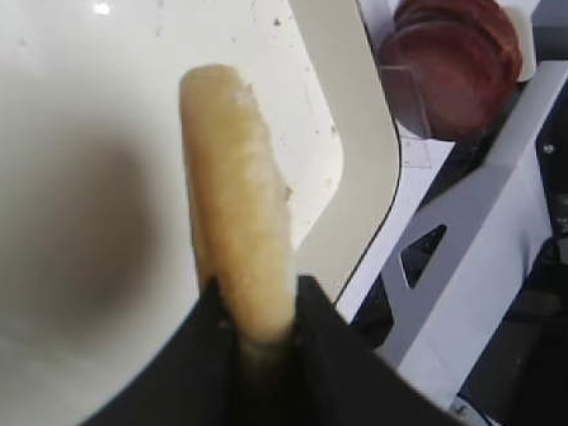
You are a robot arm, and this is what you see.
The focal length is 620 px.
distance to pixel (170, 200) minus distance to pixel (249, 335): 104 millimetres
distance pixel (24, 318) to pixel (78, 187): 38 millimetres
pixel (78, 187) observed depth: 175 millimetres
